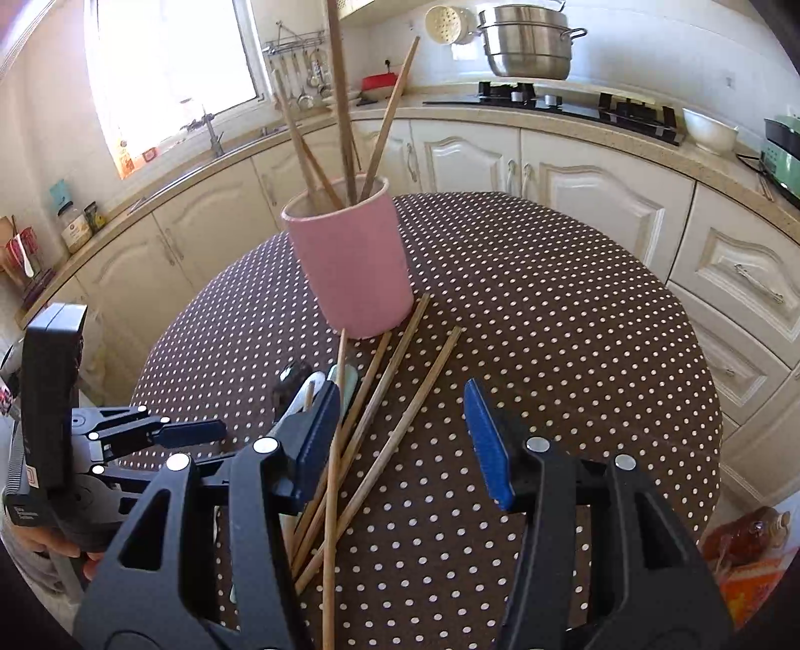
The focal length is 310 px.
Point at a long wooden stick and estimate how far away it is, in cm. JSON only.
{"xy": [395, 438], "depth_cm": 18.0}
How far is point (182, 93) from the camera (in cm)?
101.9
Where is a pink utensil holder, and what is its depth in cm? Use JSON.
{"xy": [351, 253], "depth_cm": 20.5}
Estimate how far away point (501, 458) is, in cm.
7.4
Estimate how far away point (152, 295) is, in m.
0.929
